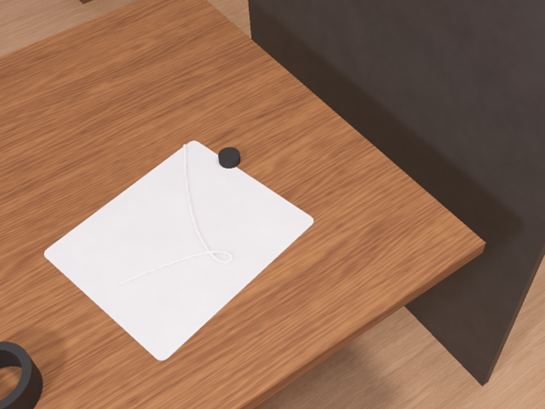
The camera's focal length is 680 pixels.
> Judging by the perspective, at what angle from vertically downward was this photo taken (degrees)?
40
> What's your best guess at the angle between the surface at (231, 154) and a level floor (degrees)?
0
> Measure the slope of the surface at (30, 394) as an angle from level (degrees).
90
